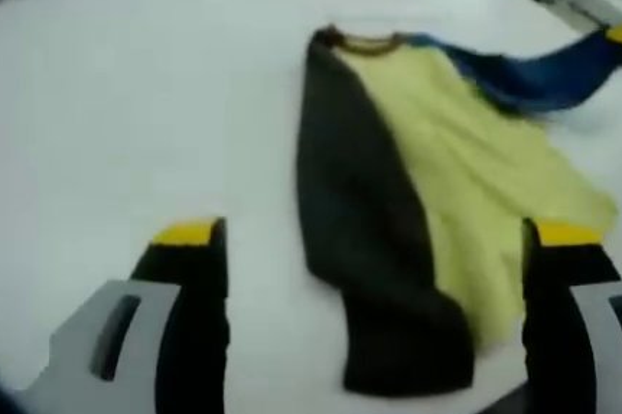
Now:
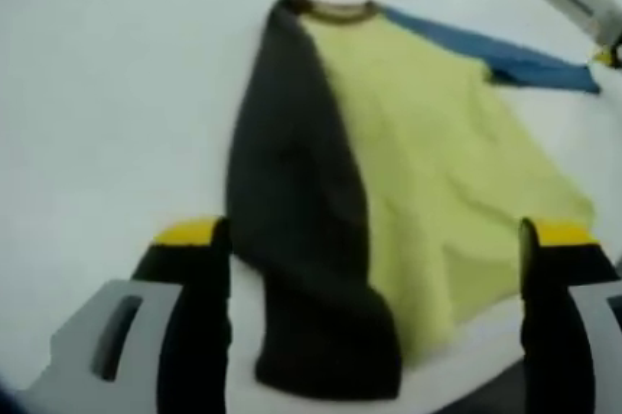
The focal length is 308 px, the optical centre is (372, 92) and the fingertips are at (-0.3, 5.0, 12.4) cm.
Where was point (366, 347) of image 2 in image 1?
[441, 347]
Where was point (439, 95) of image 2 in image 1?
[473, 117]
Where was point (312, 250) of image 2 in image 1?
[385, 264]
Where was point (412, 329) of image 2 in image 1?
[479, 325]
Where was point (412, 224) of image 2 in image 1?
[469, 235]
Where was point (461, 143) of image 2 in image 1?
[499, 159]
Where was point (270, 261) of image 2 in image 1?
[344, 277]
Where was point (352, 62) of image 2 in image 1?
[391, 91]
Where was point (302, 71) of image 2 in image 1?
[348, 101]
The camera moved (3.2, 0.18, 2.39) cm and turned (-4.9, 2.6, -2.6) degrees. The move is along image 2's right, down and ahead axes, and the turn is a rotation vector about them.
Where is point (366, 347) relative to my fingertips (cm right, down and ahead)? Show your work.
In image 1: (441, 347)
Lens distortion: too large to triangulate
Depth ~ 14.2 cm
Right of the camera ~ -0.4 cm
Down from the camera ~ 15.8 cm
Offset = (right, down, depth) - fingertips = (-0.4, 15.8, 14.2) - (-0.3, 5.0, 12.4) = (-0.1, 10.8, 1.8) cm
Would closing now pinch that exact spot? no
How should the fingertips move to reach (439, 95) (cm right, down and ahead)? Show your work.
In image 1: (473, 117)
Lens distortion: too large to triangulate
Depth ~ 34.2 cm
Right of the camera ~ 7.6 cm
Down from the camera ~ 0.4 cm
Offset = (right, down, depth) - fingertips = (7.6, 0.4, 34.2) - (-0.3, 5.0, 12.4) = (7.9, -4.6, 21.8) cm
Would closing now pinch that exact spot? no
